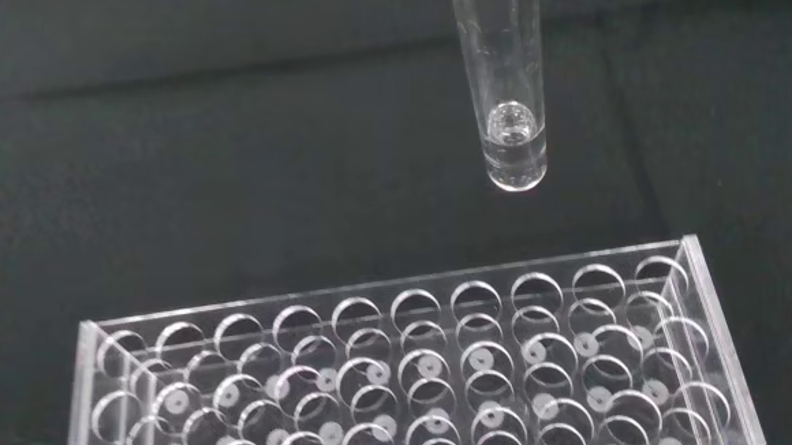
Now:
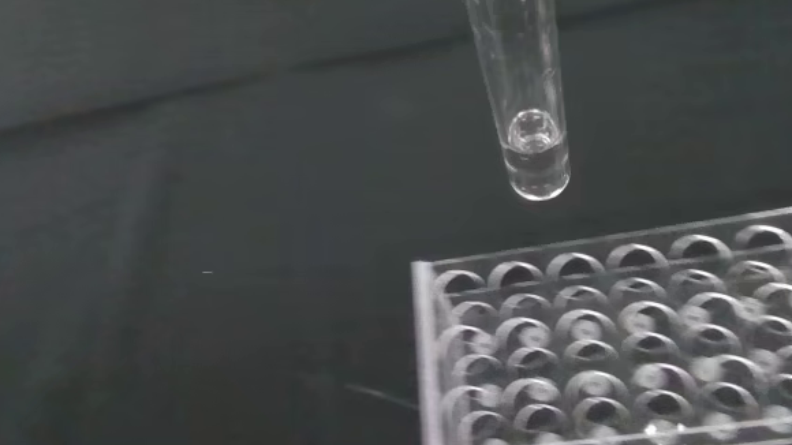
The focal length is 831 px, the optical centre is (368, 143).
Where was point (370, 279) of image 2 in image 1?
[74, 328]
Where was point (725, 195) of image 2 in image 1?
[426, 250]
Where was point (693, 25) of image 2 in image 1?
[421, 80]
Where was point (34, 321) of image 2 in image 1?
out of view
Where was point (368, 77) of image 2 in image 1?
[106, 112]
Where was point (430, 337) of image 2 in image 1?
[83, 405]
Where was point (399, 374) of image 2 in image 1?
hidden
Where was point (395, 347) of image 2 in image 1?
hidden
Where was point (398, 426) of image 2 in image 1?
out of view
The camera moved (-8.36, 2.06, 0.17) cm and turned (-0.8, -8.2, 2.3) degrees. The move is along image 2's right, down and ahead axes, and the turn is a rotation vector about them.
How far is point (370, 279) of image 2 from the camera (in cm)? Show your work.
Same point in image 1: (74, 328)
Lens distortion: small
With the camera's turn undone = (74, 328) rotated by (0.8, 8.2, -2.3) degrees = (210, 318)
Disparity in x = 210 - 370 = -160 px
Pixels from centre = 210 - 368 = -158 px
Depth = (focal length * move right - pixels from centre * move ahead) / disparity = (831 * (-8.36) - (-158) * 0.17) / (-160) = (-6947.16 - (-26.86)) / (-160) = -6920.3 / (-160) = 43.3 cm
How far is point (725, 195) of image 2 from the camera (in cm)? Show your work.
Same point in image 1: (426, 250)
Lens distortion: small
With the camera's turn undone = (426, 250) rotated by (0.8, 8.2, -2.3) degrees = (551, 235)
Disparity in x = 551 - 725 = -174 px
Pixels from centre = 551 - 368 = 183 px
Depth = (focal length * move right - pixels from centre * move ahead) / disparity = (831 * (-8.36) - 183 * 0.17) / (-174) = (-6947.16 - 31.11) / (-174) = -6978.27 / (-174) = 40.1 cm
